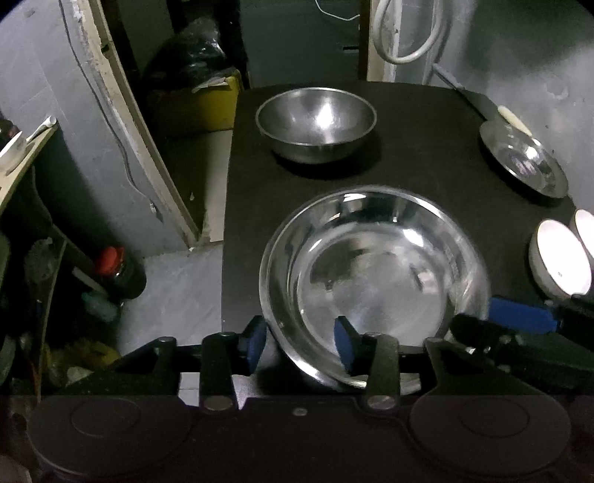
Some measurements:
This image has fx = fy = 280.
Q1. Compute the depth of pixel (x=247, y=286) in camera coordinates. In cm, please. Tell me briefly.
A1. Judging by eye, pixel (x=247, y=286) is 22.3 centimeters from the camera.

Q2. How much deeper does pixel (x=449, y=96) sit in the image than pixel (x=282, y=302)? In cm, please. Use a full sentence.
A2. Pixel (x=449, y=96) sits deeper in the scene than pixel (x=282, y=302), by 21.7 centimeters.

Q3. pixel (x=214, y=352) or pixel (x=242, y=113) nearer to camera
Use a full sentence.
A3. Between pixel (x=214, y=352) and pixel (x=242, y=113), the one more in the foreground is pixel (x=214, y=352).

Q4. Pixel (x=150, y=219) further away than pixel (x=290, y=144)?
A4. Yes

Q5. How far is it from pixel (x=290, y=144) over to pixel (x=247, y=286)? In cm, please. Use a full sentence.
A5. A string stretched from pixel (x=290, y=144) to pixel (x=247, y=286) would measure 13.7 centimeters.

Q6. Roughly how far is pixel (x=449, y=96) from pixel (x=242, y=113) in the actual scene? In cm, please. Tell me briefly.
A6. From pixel (x=449, y=96) to pixel (x=242, y=113) it is 37.2 centimeters.

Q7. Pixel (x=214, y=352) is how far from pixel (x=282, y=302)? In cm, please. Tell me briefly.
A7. Pixel (x=282, y=302) and pixel (x=214, y=352) are 9.5 centimeters apart.

